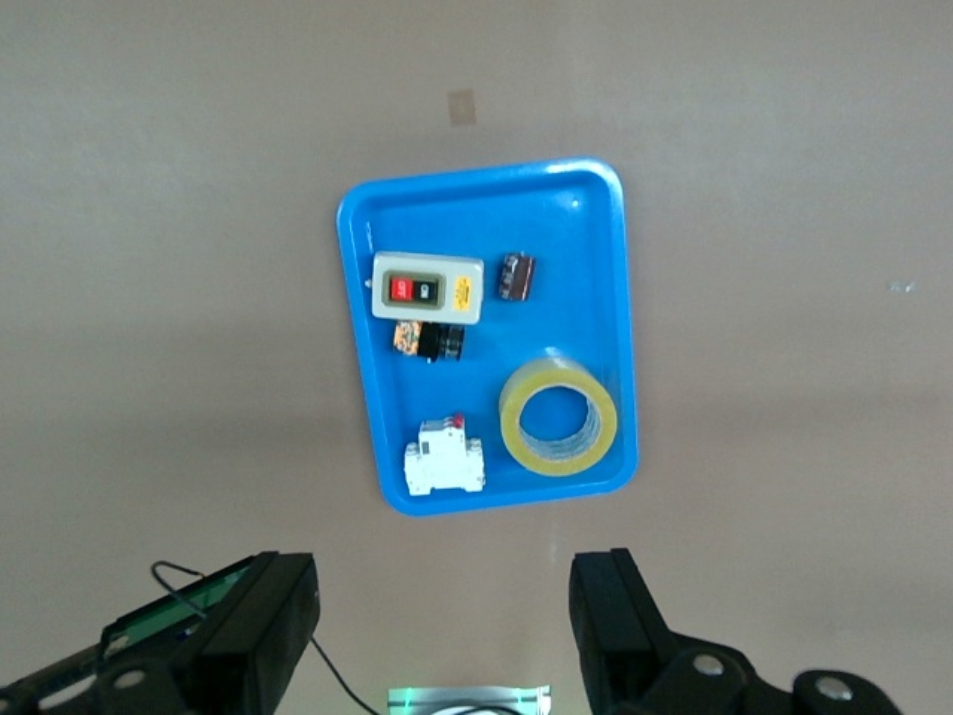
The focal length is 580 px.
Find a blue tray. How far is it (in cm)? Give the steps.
Pixel: (557, 212)
Endpoints: (475, 171), (513, 504)
Size in the image = √((513 - 475)² + (504 - 171)²) = 335 px
True size ≈ 33.0 cm
Depth = focal length × true size / size in the image = 580 × 33.0 / 335 = 57.1 cm
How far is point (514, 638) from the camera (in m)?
0.673
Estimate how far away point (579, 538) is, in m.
0.645
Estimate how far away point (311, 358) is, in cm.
58.5
